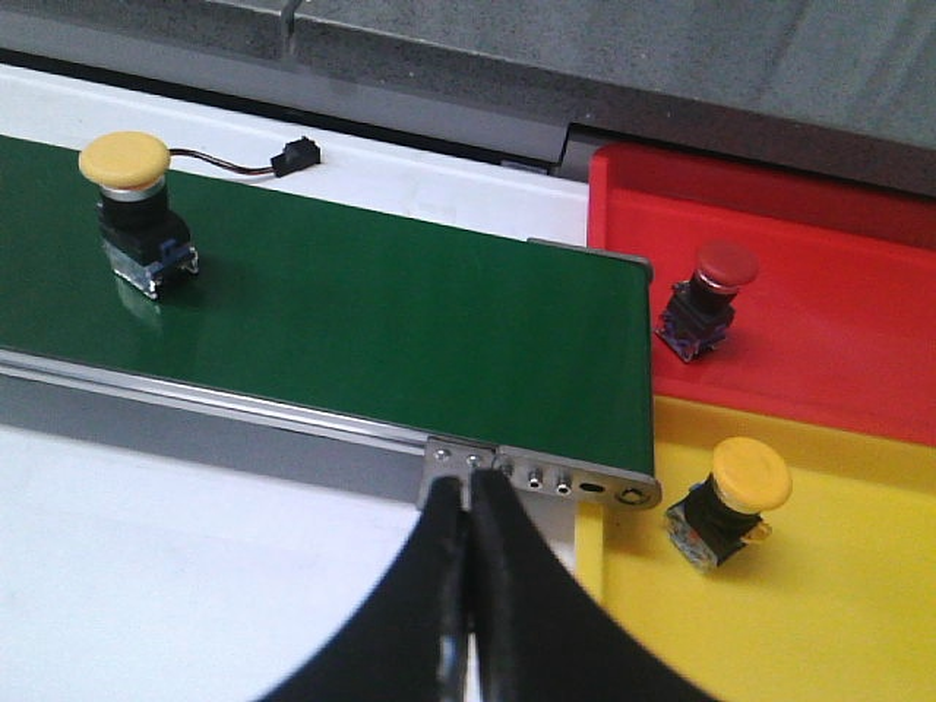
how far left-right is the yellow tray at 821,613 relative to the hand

Maybe 18.1 centimeters to the right.

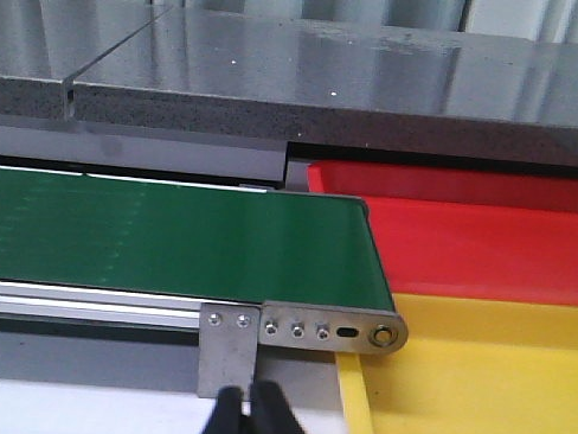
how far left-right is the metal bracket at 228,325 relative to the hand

Maybe 1.3 centimeters to the left.

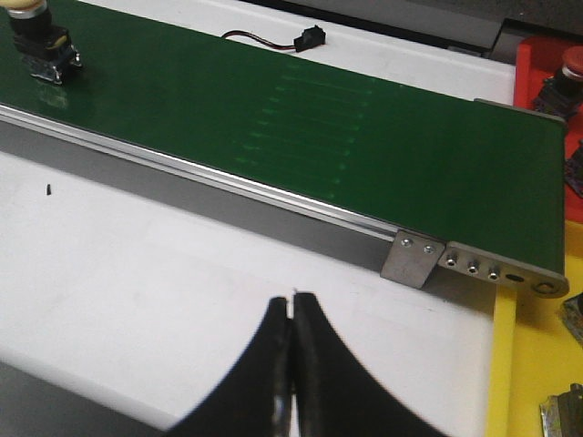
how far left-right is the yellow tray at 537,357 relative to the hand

Maybe 17.7 centimeters to the right.

